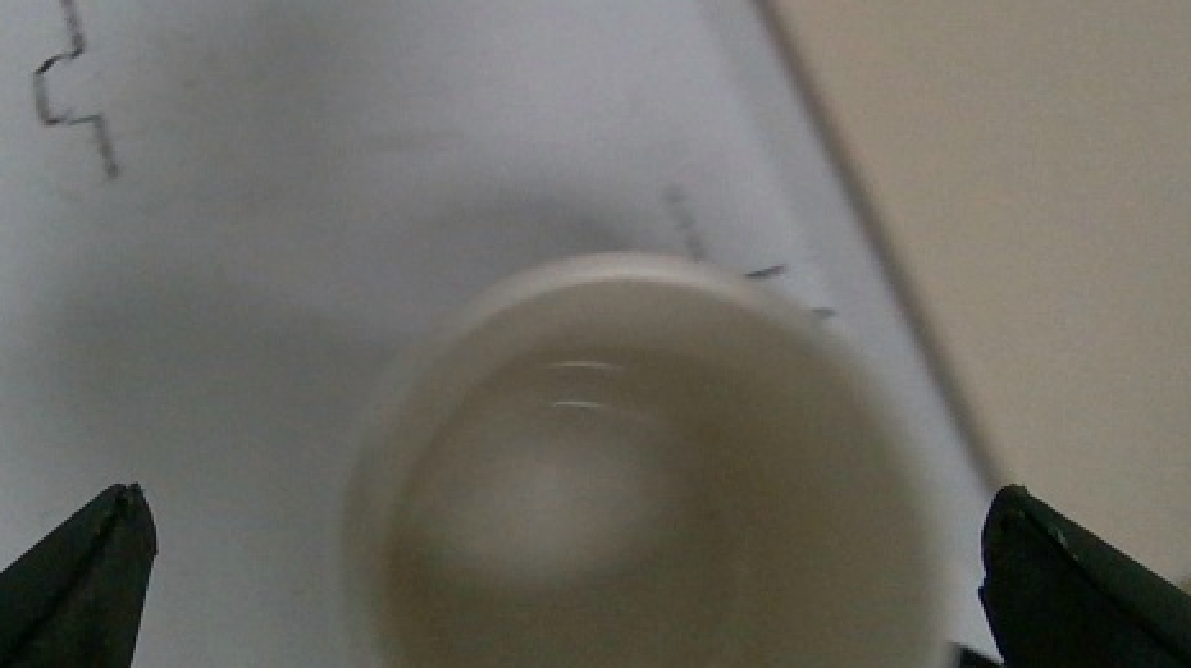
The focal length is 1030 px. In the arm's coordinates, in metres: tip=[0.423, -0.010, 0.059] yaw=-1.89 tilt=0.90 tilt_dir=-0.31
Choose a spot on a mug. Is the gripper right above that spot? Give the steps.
Mug: pixel (644, 551)
Going straight down, the gripper lands at: (479, 596)
Error right in the image: about 0.037 m
Error up in the image: about 0.011 m
Image right, in the arm's axes = (cos(yaw), sin(yaw)) = (cos(-1.89), sin(-1.89)) = (-0.314, -0.949)
Image up, in the arm's axes = (-sin(yaw), cos(yaw)) = (0.949, -0.314)
Move = error right * image right + error up * image up = 0.037 * (-0.314, -0.949) + 0.011 * (0.949, -0.314) = (-0.001, -0.039) m
New position = tip + move = (0.423, -0.010) + (-0.001, -0.039) = (0.422, -0.049) m
Distance to move = sqrt((-0.001)^2 + (-0.039)^2) = 0.039 m
Lined up (within 0.02 m)? 0.039 >= 0.02, so no
